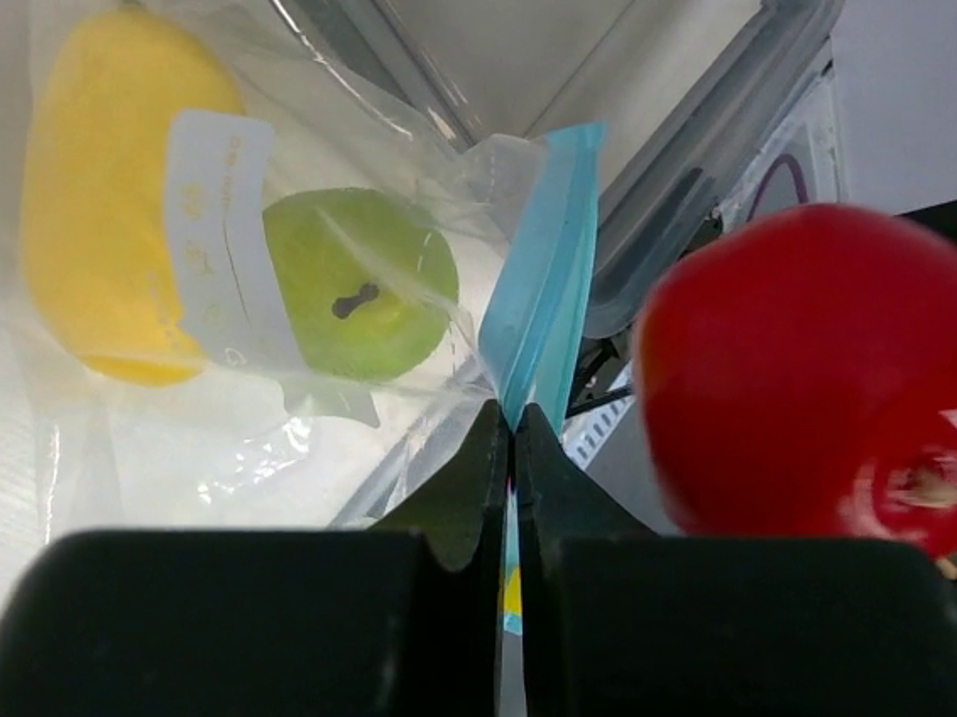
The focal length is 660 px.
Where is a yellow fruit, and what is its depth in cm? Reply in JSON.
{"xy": [129, 68], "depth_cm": 22.4}
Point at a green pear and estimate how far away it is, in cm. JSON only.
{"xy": [366, 271], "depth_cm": 31.2}
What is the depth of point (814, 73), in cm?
58.7
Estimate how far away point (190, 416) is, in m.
0.292
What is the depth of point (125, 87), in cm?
22.5
